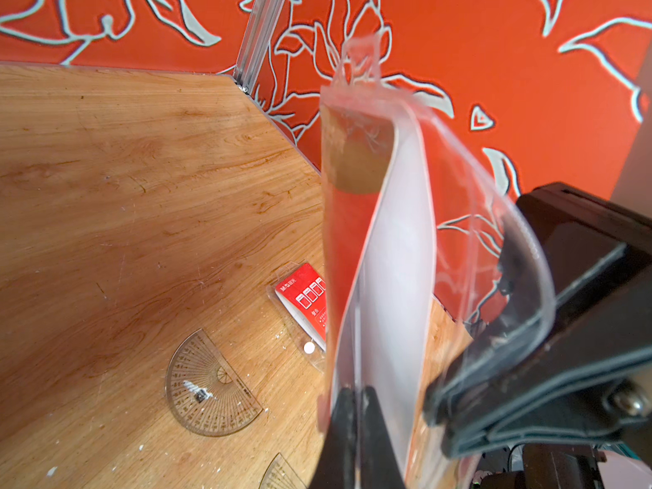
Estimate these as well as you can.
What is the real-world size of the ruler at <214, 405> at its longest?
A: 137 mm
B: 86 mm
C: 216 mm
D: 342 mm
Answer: B
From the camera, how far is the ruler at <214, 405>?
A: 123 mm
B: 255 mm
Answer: B
